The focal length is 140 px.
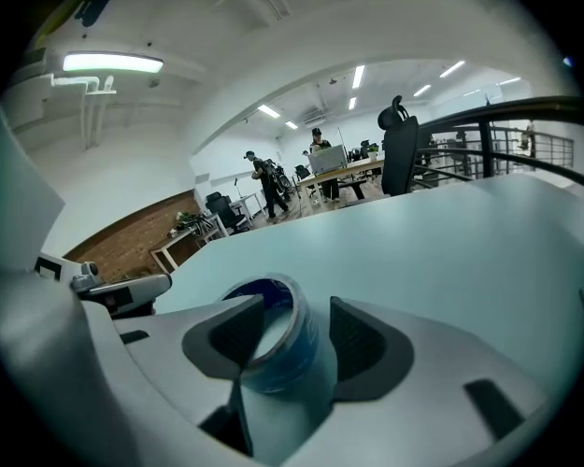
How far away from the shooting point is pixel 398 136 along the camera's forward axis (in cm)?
60.8

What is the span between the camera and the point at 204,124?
76.95 inches

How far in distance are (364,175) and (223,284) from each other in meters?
4.52

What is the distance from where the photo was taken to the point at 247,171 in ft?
13.68

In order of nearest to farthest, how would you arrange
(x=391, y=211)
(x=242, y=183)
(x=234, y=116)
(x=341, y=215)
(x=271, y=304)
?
1. (x=271, y=304)
2. (x=391, y=211)
3. (x=341, y=215)
4. (x=234, y=116)
5. (x=242, y=183)

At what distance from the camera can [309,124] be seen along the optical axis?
4864 millimetres

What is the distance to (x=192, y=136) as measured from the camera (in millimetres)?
2144

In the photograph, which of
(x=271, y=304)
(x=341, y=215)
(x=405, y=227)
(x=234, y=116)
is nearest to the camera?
(x=271, y=304)

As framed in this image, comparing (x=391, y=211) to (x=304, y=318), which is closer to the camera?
(x=304, y=318)

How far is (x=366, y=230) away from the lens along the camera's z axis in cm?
21.8

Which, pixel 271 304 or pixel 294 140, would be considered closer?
pixel 271 304

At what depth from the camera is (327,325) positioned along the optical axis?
109 mm

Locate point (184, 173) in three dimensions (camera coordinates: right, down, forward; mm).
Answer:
(-2214, -1224, 2372)

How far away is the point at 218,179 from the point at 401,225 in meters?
3.89

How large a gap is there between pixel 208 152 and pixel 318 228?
3.91m

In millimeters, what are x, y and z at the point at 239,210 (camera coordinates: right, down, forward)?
(-1170, -508, 3034)

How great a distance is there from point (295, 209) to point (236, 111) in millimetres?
2414

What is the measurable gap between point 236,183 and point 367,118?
5211 millimetres

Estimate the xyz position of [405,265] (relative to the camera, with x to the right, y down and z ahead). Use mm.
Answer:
(122, 36, 127)

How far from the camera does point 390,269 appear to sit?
0.13 metres

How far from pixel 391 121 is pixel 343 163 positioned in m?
0.86

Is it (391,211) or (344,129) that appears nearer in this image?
(391,211)

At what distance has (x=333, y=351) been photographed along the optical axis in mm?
88
